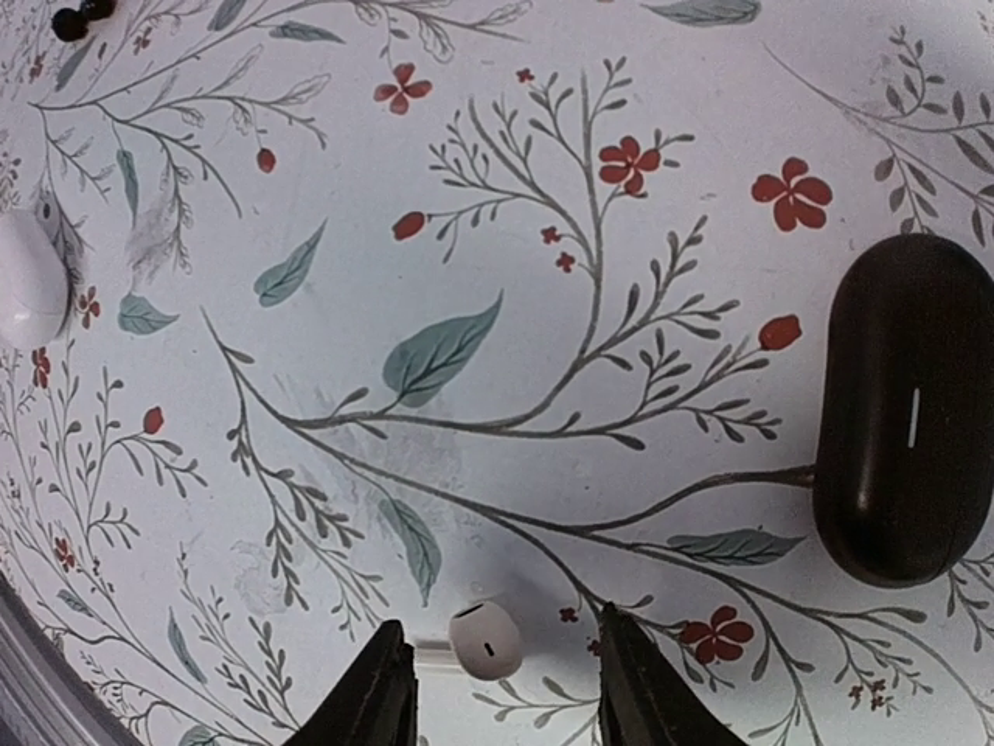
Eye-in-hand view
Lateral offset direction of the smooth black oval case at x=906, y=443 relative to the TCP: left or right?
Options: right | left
right
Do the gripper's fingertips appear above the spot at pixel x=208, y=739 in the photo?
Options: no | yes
yes
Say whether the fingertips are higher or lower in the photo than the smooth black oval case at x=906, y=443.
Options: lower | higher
lower
